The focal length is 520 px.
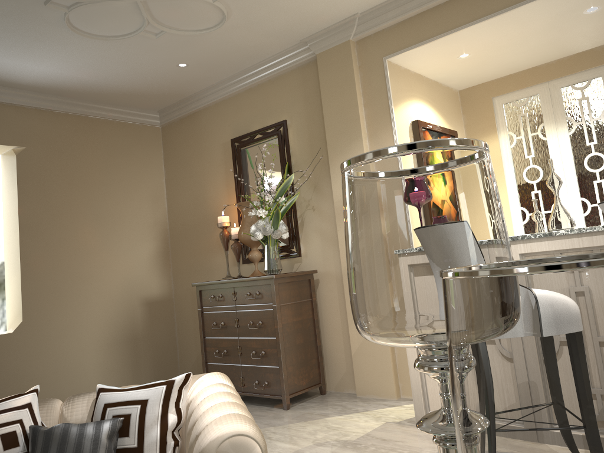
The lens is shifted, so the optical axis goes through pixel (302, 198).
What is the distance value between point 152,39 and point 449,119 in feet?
7.09

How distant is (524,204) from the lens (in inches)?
148

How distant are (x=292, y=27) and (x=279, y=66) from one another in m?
0.45

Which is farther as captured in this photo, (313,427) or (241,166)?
(241,166)

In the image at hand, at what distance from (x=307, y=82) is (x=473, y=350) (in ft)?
10.9

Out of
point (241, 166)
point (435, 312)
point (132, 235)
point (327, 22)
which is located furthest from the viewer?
point (132, 235)

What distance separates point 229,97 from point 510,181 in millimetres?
2266

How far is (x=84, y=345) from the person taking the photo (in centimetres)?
397

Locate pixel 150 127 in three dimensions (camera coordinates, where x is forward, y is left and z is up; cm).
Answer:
(475, 138, 64)

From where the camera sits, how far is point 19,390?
11.8 ft

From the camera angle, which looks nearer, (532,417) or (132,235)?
(532,417)

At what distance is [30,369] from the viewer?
3.66m

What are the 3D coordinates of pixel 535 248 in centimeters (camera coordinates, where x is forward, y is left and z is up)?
(224, -100, -21)

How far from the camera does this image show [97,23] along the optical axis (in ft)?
10.0

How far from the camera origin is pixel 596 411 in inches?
17.8

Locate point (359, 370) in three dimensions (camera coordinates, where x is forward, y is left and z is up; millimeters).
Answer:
(3268, -360, -1074)

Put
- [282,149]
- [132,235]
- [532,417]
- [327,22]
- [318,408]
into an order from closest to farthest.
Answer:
[532,417]
[318,408]
[327,22]
[282,149]
[132,235]

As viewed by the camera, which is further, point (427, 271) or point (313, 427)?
point (313, 427)

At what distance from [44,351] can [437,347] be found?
12.3ft

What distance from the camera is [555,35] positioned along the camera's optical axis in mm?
3201

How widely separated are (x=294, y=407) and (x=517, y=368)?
2.94 metres

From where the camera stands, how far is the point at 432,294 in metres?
0.70

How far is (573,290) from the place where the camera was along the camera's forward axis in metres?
0.47
